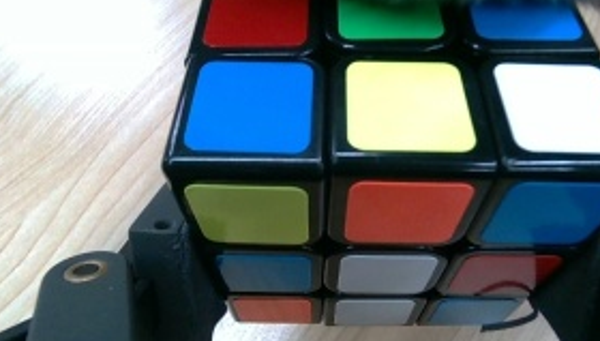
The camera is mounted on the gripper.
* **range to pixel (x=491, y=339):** 14 centimeters
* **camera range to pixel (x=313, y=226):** 7 centimeters
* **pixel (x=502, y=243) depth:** 7 centimeters
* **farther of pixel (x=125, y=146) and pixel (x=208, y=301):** pixel (x=125, y=146)
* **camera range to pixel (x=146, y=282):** 7 centimeters
